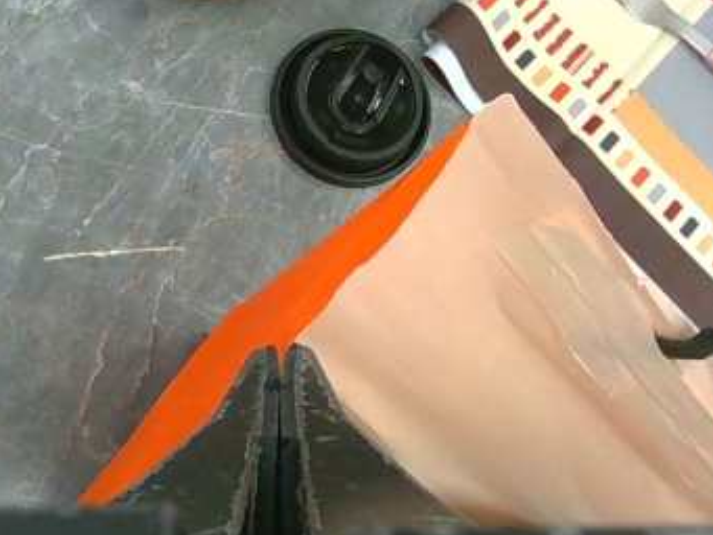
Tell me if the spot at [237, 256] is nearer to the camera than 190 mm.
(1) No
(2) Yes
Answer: (1) No
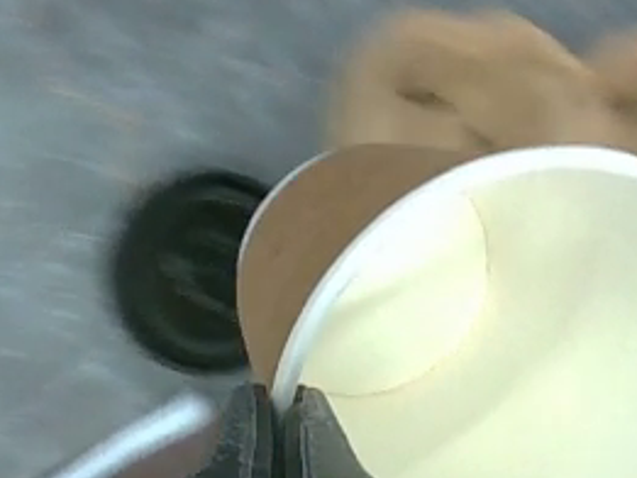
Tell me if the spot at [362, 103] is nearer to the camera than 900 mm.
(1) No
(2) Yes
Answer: (2) Yes
